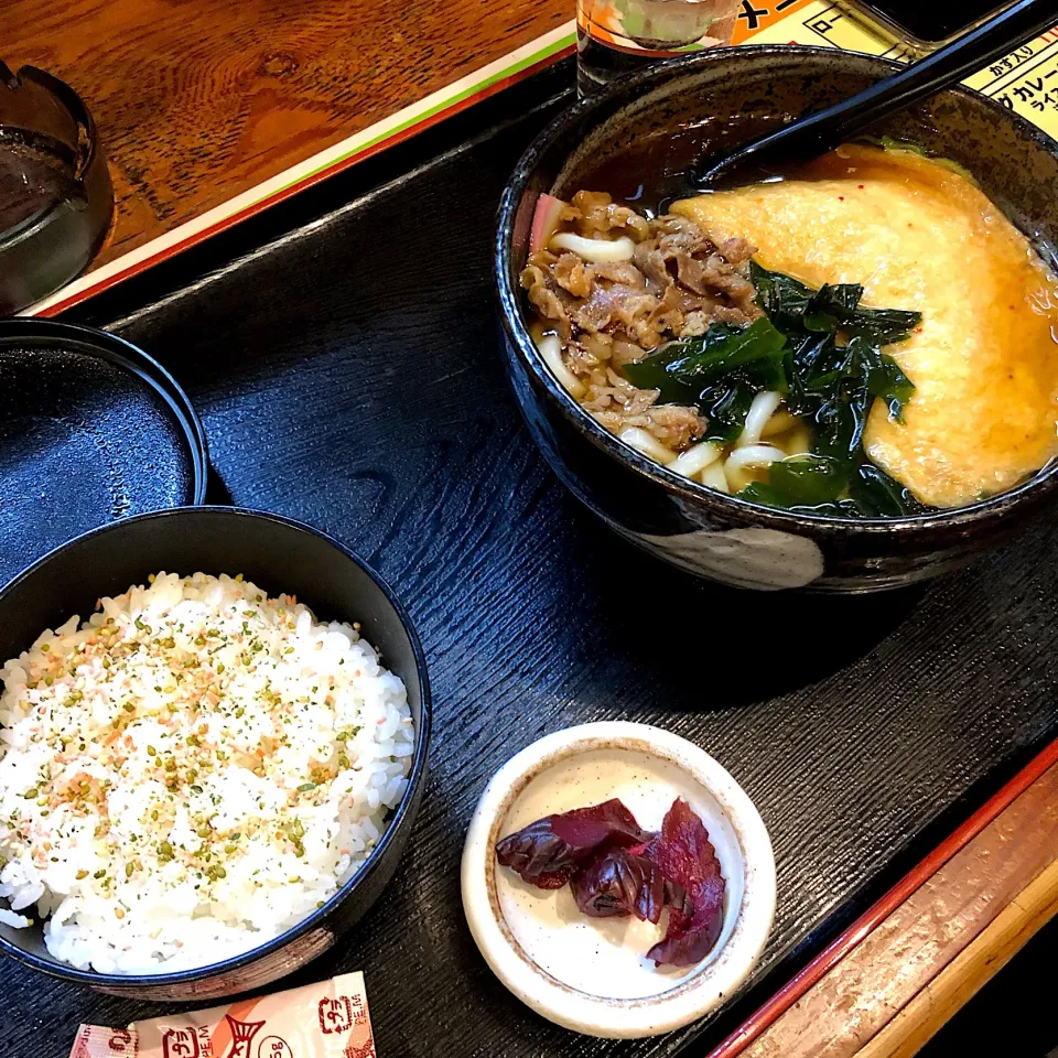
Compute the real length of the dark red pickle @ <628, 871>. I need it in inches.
2.4
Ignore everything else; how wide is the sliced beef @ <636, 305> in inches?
2.8
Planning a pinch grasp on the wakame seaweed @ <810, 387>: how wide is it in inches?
3.3
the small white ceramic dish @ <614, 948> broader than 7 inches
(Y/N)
N
